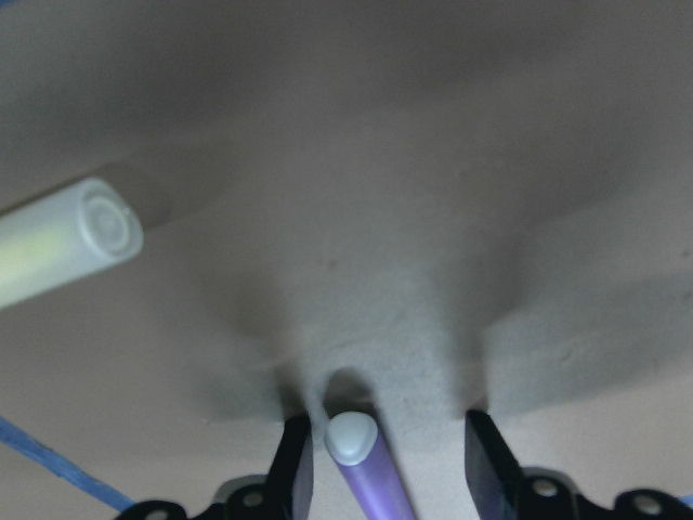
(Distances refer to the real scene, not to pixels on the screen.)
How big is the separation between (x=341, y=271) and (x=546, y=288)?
0.048 m

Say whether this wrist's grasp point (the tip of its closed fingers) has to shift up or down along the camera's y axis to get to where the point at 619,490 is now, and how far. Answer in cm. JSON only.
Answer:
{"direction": "down", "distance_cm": 3.0}

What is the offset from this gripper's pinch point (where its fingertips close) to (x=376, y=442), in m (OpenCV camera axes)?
(-0.005, -0.007, -0.019)

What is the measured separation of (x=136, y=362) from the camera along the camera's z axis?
12.6 centimetres

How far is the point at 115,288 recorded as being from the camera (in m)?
0.109

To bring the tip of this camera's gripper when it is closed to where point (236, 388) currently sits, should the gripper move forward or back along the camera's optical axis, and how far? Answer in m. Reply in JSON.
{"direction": "back", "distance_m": 0.025}

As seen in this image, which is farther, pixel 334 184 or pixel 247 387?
pixel 247 387

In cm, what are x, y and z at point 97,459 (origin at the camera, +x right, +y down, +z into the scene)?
(-7.8, 6.2, 15.6)

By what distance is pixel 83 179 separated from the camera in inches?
3.55

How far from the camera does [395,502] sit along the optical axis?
16.2cm

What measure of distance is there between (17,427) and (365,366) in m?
0.101

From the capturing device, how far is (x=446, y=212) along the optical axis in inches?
3.92

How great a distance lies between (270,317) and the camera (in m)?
0.117

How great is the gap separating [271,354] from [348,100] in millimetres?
69

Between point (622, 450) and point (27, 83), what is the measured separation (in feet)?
0.631

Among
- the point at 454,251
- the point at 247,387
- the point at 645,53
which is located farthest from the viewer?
the point at 247,387

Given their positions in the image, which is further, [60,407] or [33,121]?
[60,407]

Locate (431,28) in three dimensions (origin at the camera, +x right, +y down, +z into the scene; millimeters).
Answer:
(12, -35, 76)

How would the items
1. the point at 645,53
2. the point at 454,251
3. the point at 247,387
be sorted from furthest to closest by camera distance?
the point at 247,387 → the point at 454,251 → the point at 645,53

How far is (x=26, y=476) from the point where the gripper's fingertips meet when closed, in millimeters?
117

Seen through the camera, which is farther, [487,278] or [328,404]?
[328,404]

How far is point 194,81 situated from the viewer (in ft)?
0.262

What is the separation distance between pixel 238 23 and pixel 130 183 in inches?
1.41

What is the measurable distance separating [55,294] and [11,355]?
0.028 meters

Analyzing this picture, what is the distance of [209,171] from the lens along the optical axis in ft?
0.297

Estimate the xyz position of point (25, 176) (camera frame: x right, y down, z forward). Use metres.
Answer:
(-0.058, -0.015, 0.089)

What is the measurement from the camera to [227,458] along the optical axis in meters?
0.160
